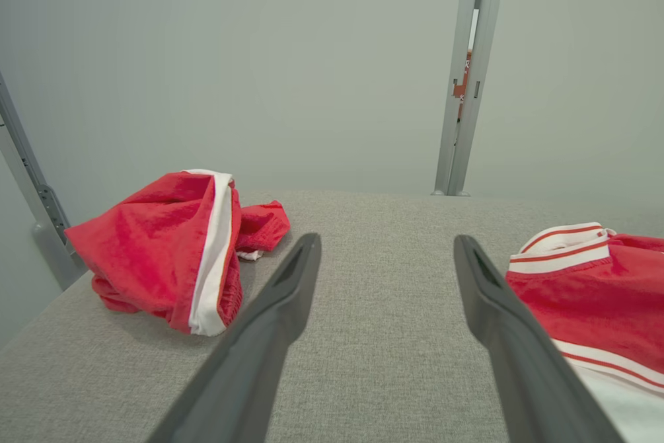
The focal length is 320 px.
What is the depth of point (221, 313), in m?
0.23
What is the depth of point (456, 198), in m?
0.48
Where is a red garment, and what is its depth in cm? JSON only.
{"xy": [158, 246], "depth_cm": 25.1}
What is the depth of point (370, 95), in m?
0.70
